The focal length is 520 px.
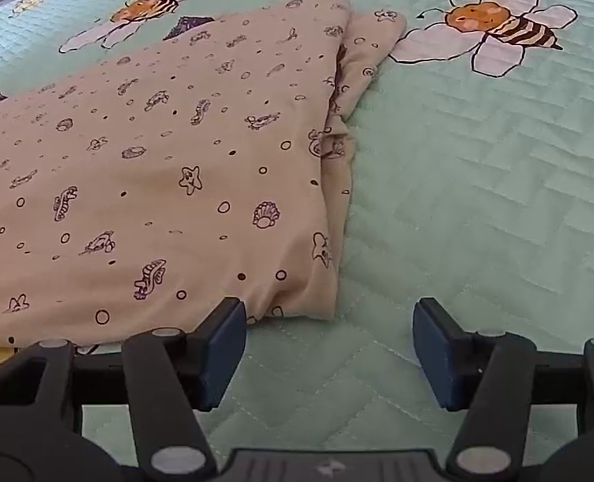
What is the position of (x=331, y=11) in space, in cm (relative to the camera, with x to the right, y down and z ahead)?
(2.2, -15.6, 32.9)

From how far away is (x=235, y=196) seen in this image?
217 mm

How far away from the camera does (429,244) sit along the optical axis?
0.187 meters

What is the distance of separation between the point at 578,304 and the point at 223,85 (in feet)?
0.750

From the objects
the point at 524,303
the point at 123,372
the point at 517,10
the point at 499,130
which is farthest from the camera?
the point at 517,10

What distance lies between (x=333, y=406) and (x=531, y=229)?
96 millimetres

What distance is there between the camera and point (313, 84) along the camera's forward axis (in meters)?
0.260

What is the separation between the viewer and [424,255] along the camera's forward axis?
0.184 metres

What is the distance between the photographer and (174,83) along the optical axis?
322 millimetres

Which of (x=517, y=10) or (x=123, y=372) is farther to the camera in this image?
(x=517, y=10)

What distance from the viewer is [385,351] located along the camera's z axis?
16.2 cm

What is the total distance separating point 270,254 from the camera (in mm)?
187

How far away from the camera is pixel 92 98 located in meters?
0.345

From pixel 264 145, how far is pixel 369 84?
7.8 cm

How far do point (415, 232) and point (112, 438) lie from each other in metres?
0.133

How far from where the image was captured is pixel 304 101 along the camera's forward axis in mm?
250

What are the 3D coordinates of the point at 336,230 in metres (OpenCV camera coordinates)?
(0.015, -0.004, 0.201)

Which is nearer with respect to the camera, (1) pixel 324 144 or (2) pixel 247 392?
(2) pixel 247 392

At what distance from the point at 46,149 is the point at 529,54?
302 mm

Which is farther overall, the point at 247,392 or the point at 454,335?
the point at 247,392

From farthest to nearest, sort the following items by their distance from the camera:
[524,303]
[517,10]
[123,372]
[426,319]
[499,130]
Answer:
[517,10] > [499,130] > [524,303] > [426,319] > [123,372]

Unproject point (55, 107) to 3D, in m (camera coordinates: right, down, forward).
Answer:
(-0.186, -0.096, 0.355)

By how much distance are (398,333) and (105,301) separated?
11.7cm
